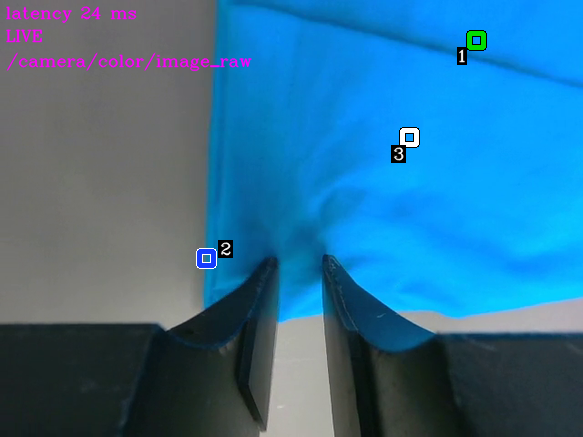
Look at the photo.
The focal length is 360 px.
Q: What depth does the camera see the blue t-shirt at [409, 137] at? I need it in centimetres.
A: 13.4
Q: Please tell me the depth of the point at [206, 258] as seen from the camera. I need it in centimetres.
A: 14.1
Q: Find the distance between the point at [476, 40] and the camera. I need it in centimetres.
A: 12.2
